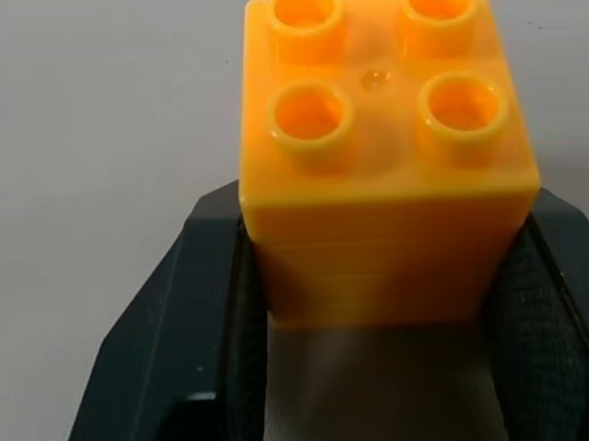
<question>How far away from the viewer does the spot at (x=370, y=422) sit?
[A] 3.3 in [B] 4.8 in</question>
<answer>A</answer>
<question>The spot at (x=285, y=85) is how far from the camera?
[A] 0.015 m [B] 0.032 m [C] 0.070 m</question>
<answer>C</answer>
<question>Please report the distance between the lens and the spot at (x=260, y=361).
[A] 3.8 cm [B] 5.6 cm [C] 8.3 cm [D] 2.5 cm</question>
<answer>C</answer>
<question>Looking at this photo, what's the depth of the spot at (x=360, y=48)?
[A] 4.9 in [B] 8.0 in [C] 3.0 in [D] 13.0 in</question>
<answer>C</answer>
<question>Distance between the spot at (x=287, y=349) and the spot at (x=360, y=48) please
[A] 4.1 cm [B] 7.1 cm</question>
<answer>A</answer>
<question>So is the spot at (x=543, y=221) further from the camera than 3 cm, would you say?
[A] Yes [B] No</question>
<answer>A</answer>
